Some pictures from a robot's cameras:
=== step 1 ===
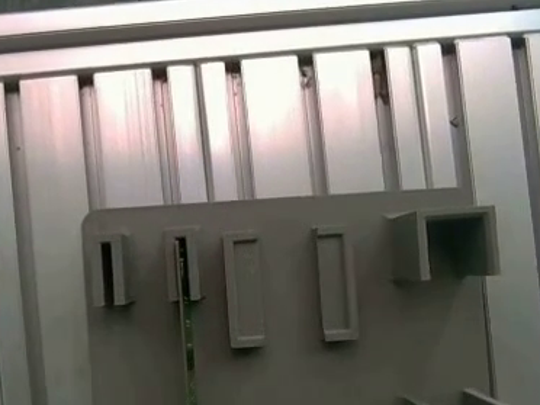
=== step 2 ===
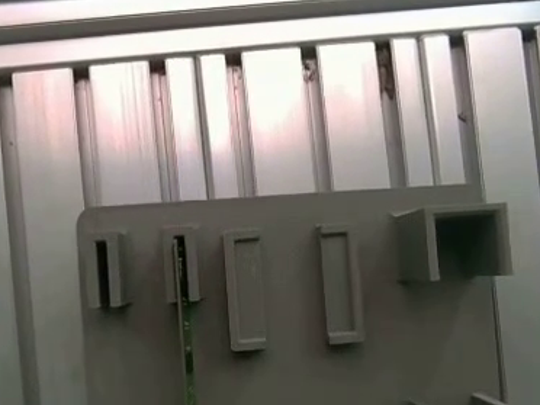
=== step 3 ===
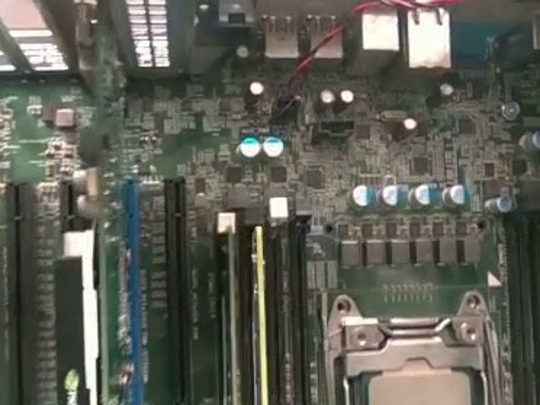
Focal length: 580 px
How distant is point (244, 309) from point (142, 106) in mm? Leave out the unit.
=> 93
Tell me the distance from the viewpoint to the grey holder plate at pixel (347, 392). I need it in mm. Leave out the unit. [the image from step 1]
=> 295
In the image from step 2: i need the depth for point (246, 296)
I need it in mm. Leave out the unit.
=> 275
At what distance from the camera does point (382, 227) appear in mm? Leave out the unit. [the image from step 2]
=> 296
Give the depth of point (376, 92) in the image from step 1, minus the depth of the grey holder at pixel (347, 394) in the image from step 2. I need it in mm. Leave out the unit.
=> 46
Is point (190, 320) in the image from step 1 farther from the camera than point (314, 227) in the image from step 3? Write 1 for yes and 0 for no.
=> 1
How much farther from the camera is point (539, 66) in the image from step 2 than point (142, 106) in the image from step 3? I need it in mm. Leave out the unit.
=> 91
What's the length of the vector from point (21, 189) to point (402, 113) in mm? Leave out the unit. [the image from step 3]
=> 158
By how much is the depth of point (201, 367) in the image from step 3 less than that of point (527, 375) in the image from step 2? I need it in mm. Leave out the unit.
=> 76
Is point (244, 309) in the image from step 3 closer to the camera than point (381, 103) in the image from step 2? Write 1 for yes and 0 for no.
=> 1
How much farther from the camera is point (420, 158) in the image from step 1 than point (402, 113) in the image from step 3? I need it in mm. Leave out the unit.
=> 73
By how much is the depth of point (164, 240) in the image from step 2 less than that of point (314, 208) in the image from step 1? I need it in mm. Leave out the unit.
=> 40
